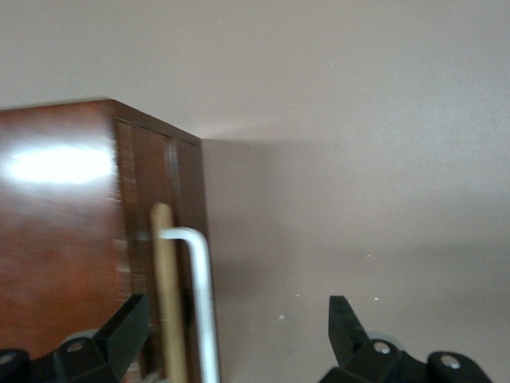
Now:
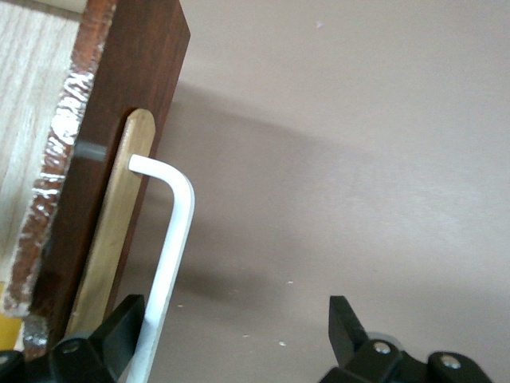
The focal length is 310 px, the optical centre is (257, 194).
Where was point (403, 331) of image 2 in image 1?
[458, 265]
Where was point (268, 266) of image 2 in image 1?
[350, 250]
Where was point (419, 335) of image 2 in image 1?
[470, 264]
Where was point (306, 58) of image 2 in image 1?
[330, 94]
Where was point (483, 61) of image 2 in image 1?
[462, 53]
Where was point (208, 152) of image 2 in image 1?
[281, 184]
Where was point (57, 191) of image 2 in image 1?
moved
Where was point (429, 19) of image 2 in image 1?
[412, 34]
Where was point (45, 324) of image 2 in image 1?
moved
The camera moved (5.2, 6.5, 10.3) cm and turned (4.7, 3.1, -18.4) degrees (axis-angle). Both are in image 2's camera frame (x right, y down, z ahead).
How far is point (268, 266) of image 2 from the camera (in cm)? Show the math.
Same point in image 1: (350, 250)
Lens distortion: small
Corrected for the turn = (350, 250) rotated by (-4.7, -3.1, 18.4) degrees = (308, 300)
Shift in x = 308 - 268 = 40 px
Pixels from centre = 308 - 257 = 51 px
Depth = (focal length * move right - pixels from centre * move ahead) / shift = (310 * 5.2 - 51 * 10.3) / 40 = (1612 - 525.3) / 40 = 1086.7 / 40 = 27.2 cm
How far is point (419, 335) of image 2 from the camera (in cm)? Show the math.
Same point in image 1: (470, 264)
Lens distortion: small
Corrected for the turn = (470, 264) rotated by (-4.7, -3.1, 18.4) degrees = (416, 350)
Shift in y = 350 - 335 = 15 px
Pixels from centre = 350 - 194 = 156 px
Depth = (focal length * move down - pixels from centre * move ahead) / shift = (310 * 6.5 - 156 * 10.3) / 15 = (2015 - 1606.8) / 15 = 408.2 / 15 = 27.2 cm
